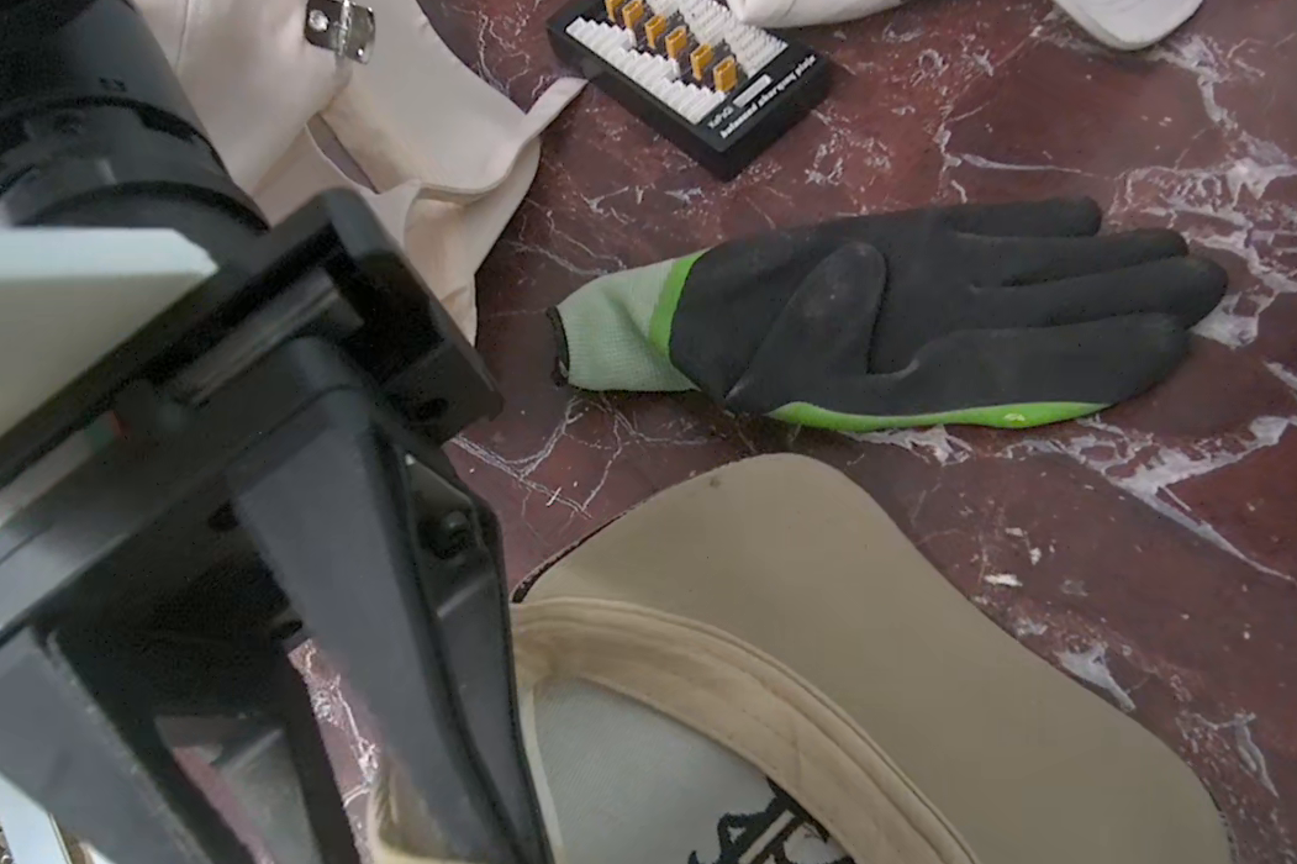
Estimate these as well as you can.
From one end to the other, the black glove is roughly 240 mm.
